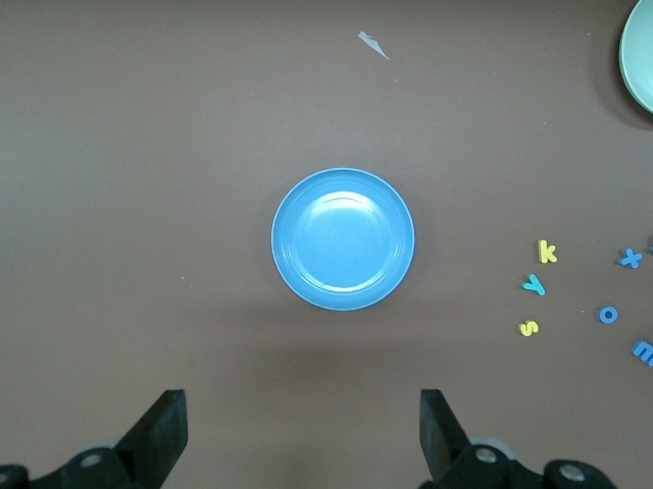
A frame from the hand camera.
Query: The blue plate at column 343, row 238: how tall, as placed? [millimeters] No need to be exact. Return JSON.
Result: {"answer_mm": 20}
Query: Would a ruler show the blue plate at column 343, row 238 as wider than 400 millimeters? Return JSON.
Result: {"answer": false}
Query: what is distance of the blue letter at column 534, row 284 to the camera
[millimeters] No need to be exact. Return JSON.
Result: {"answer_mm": 563}
